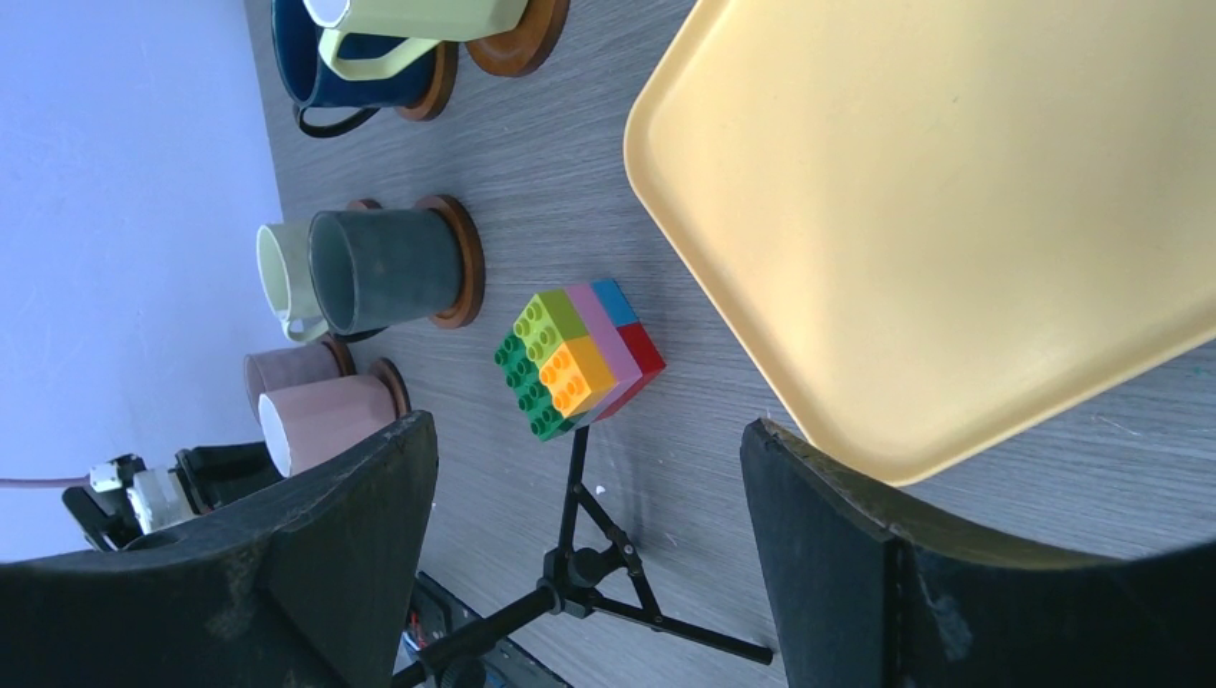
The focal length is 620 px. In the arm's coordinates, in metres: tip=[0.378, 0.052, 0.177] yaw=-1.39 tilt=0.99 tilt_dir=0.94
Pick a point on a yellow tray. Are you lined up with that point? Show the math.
Yellow tray: at (922, 168)
Going straight down, the gripper lands at: (875, 335)
Error right in the picture ≈ 0.013 m
Error up in the picture ≈ 0.067 m
Picture right, in the arm's axes = (cos(yaw), sin(yaw)) = (cos(-1.39), sin(-1.39)) = (0.180, -0.984)
Picture up, in the arm's axes = (-sin(yaw), cos(yaw)) = (0.984, 0.180)
Move = error right × picture right + error up × picture up = 0.013 × (0.180, -0.984) + 0.067 × (0.984, 0.180) = (0.068, -0.001) m
Goal = tip + move = (0.378, 0.052) + (0.068, -0.001) = (0.446, 0.051) m
Distance to move = √(0.068² + (-0.001)²) = 0.068 m
Lined up (within 0.02 m)? 0.068 ≥ 0.02, so no
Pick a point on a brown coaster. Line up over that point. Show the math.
Brown coaster: at (508, 53)
Going straight down, the gripper lands at: (875, 335)
Error right in the picture ≈ -0.234 m
Error up in the picture ≈ 0.145 m
Picture right, in the arm's axes = (cos(yaw), sin(yaw)) = (cos(-1.39), sin(-1.39)) = (0.180, -0.984)
Picture up, in the arm's axes = (-sin(yaw), cos(yaw)) = (0.984, 0.180)
Move = error right × picture right + error up × picture up = -0.234 × (0.180, -0.984) + 0.145 × (0.984, 0.180) = (0.101, 0.256) m
Goal = tip + move = (0.378, 0.052) + (0.101, 0.256) = (0.479, 0.308) m
Distance to move = √(0.101² + 0.256²) = 0.275 m
Lined up to begin with (within 0.02 m)? 0.275 ≥ 0.02, so no
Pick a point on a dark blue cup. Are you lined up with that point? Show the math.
Dark blue cup: at (319, 89)
Going straight down, the gripper lands at: (875, 335)
Error right in the picture ≈ -0.343 m
Error up in the picture ≈ 0.130 m
Picture right, in the arm's axes = (cos(yaw), sin(yaw)) = (cos(-1.39), sin(-1.39)) = (0.180, -0.984)
Picture up, in the arm's axes = (-sin(yaw), cos(yaw)) = (0.984, 0.180)
Move = error right × picture right + error up × picture up = -0.343 × (0.180, -0.984) + 0.130 × (0.984, 0.180) = (0.066, 0.361) m
Goal = tip + move = (0.378, 0.052) + (0.066, 0.361) = (0.444, 0.413) m
Distance to move = √(0.066² + 0.361²) = 0.367 m
Lined up (within 0.02 m)? 0.367 ≥ 0.02, so no
